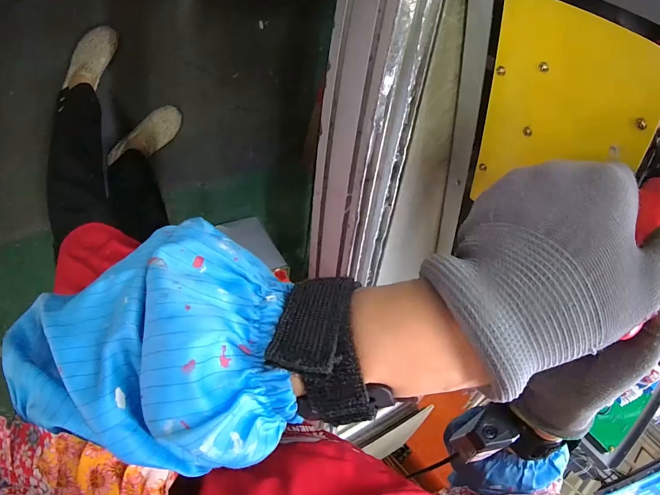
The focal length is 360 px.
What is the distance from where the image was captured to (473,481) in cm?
25.7

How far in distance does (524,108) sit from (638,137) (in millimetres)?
95

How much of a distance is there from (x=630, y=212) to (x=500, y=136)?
18.8 cm

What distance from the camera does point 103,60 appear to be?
62.2 cm

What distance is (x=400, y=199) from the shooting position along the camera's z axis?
334 mm

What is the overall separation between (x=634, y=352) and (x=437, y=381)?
13.0 cm

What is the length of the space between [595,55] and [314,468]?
0.970 feet

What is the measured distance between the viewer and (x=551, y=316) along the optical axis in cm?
10.5

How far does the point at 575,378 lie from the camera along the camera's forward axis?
17.2 centimetres

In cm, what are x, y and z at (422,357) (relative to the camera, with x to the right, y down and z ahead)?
(3.0, 3.8, 11.6)

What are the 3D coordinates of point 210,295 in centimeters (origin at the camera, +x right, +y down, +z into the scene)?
(-4.5, 1.9, 13.0)

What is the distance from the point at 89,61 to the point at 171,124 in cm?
29.2

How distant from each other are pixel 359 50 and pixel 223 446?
0.857 ft

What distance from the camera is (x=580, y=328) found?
10.2 centimetres

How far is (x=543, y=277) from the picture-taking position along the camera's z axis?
0.354ft

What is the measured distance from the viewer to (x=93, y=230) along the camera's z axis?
41.3 centimetres

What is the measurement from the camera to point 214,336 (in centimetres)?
11.6

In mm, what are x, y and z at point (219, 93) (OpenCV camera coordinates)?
(-321, -413, 910)
